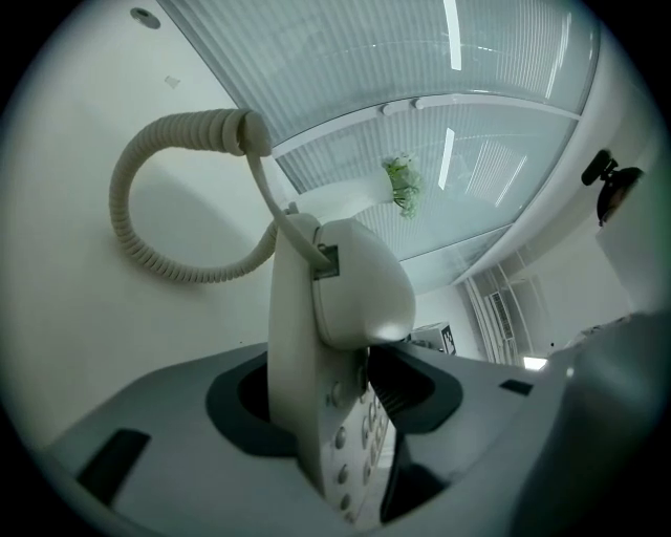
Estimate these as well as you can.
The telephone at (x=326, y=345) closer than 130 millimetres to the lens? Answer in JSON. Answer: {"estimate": true}
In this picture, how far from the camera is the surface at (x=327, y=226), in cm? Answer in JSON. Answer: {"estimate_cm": 6.9}
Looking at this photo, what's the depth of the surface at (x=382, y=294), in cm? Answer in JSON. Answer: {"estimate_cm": 6.2}
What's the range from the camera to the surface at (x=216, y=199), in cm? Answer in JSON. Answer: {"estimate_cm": 15.4}
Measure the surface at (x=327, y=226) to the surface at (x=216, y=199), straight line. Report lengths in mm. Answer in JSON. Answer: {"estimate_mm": 174}
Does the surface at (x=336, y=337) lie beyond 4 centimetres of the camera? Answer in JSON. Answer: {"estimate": true}
